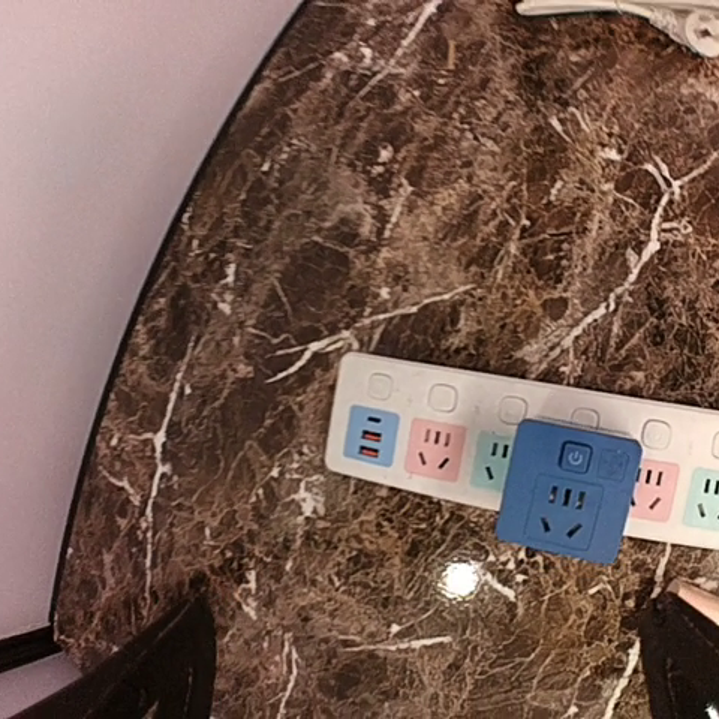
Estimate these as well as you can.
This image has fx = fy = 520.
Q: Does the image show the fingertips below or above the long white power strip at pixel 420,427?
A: below
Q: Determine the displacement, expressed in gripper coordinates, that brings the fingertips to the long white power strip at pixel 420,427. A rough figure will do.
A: 5 millimetres to the left / 74 millimetres down / 202 millimetres forward
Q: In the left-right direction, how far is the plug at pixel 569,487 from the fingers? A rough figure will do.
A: 63 millimetres to the right
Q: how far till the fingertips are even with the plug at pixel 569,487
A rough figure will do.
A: 116 millimetres
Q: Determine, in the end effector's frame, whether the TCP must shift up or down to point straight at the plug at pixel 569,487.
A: down
